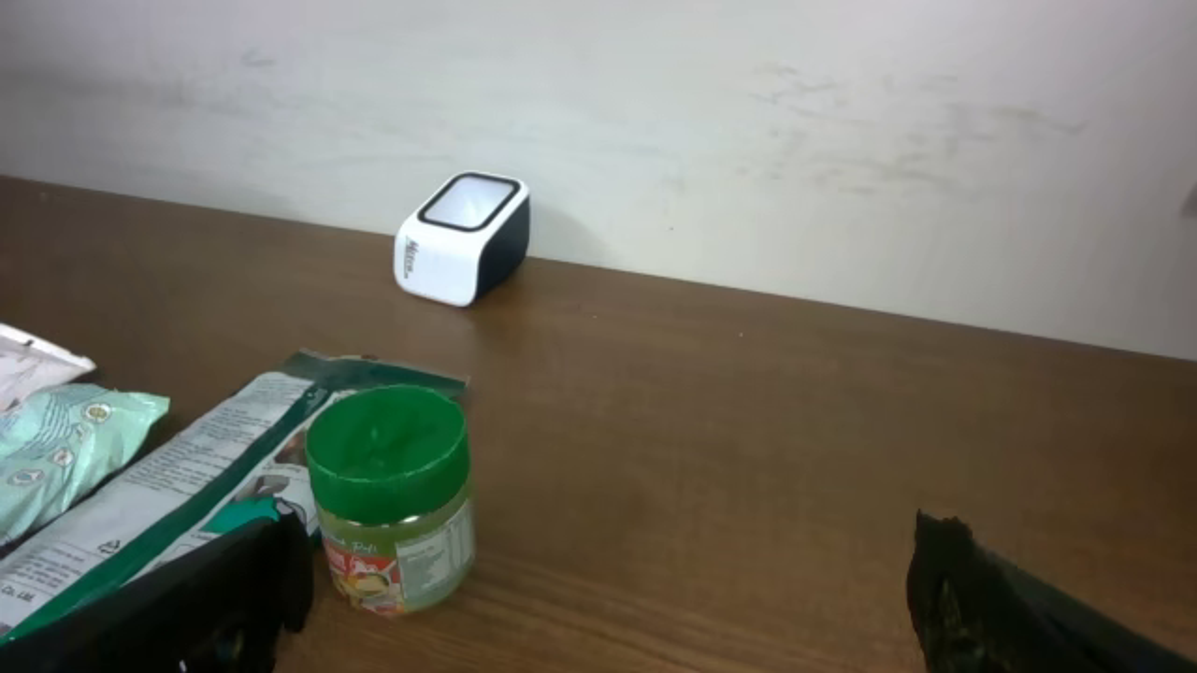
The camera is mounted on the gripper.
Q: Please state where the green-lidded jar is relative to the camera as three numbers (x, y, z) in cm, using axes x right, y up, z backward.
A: (-8.6, -4.4, -25.3)
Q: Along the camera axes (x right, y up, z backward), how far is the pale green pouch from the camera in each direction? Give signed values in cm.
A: (-26.7, -5.0, -30.7)
